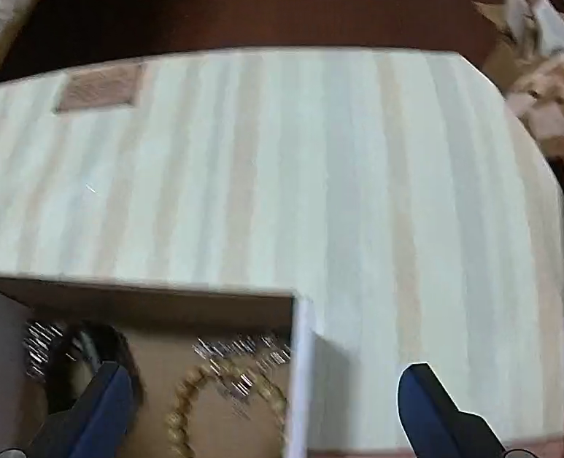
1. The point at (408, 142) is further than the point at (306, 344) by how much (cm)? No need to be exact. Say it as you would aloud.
eleven centimetres
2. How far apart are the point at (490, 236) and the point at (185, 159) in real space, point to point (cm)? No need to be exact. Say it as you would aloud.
twenty centimetres
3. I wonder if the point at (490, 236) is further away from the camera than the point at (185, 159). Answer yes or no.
no
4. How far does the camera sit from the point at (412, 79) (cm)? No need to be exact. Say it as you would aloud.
thirty centimetres
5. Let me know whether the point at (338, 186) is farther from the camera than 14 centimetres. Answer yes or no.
yes
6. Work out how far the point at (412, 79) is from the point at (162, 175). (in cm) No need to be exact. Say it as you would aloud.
nineteen centimetres
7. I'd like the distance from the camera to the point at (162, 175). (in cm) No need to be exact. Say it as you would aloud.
twenty-nine centimetres
